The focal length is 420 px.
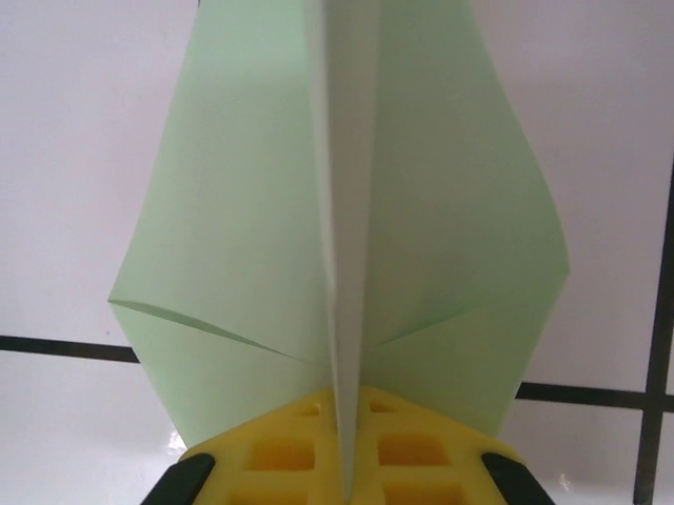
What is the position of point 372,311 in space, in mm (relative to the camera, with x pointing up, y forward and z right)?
(-12, 91, 8)

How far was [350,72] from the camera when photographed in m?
0.087

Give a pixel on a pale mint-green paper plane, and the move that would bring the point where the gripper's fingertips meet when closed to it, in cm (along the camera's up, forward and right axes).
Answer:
[443,231], offset (4.0, -0.6, 2.0)

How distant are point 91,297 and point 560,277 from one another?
10.9 centimetres

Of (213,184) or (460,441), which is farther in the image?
(213,184)

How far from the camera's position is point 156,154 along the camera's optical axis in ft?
0.314

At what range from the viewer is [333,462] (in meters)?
0.062

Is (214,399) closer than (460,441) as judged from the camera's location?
No

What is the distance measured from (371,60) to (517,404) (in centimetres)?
8.0

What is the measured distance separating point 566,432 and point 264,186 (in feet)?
0.279

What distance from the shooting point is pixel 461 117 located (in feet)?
0.277

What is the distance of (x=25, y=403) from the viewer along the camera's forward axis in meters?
0.107

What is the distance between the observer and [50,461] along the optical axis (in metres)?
0.107

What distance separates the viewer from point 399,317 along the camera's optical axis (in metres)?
0.090

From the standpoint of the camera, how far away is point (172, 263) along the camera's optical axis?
3.77 inches

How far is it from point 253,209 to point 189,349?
0.036m

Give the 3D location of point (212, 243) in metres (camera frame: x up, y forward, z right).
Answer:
(0.003, 0.094, -0.028)
